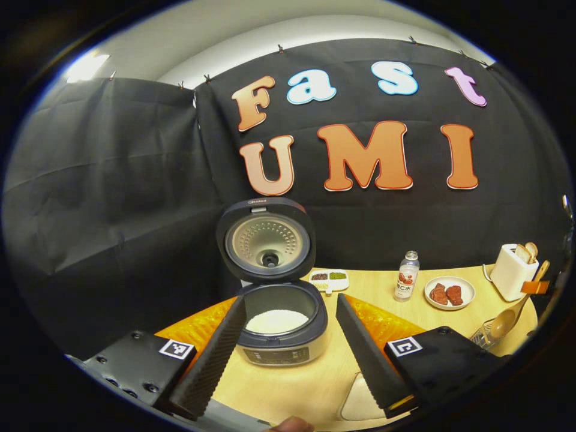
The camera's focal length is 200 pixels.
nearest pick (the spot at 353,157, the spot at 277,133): spot at 353,157
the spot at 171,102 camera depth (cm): 82.6
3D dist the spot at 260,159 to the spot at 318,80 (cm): 54.3
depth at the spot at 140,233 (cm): 63.1
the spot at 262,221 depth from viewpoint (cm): 41.4
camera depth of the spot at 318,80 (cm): 67.1
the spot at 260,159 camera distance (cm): 91.7
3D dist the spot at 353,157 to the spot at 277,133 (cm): 38.2
